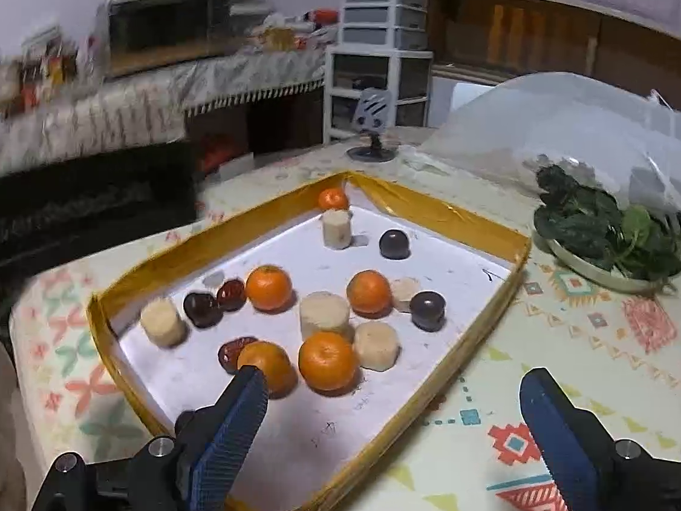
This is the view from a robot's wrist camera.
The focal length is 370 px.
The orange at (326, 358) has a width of 1.4 inches.
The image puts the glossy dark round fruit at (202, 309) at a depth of 9.8 inches.
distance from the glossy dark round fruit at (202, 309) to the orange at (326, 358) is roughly 4.4 inches
